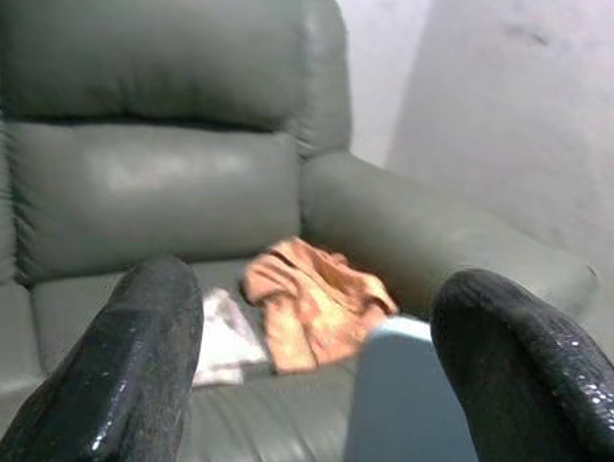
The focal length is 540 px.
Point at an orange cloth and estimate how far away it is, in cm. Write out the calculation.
Position in the image: (316, 305)
Edges: (263, 320), (373, 275)
Span in the image = √((373 - 263)² + (320 - 275)²) = 119 px
Actual span ≈ 20.0 cm
Depth = focal length · actual span / span in the image = 540 · 20.0 / 119 = 90.8 cm
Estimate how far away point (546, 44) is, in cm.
121.9
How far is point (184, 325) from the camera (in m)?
0.086
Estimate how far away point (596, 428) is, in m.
0.059
